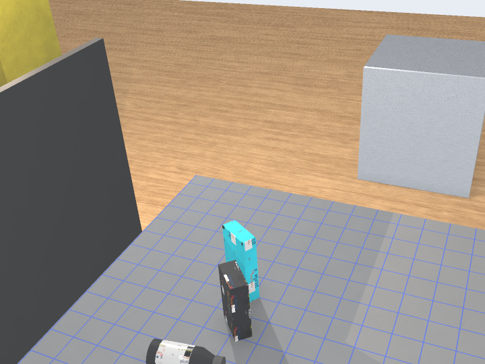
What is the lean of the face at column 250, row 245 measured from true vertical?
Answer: 0°
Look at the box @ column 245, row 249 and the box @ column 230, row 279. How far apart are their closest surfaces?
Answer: 2 centimetres
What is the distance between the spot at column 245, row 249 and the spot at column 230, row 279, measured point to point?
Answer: 7 centimetres
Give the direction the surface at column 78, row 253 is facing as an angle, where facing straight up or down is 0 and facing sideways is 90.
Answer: 90°
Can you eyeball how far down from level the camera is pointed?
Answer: 32°
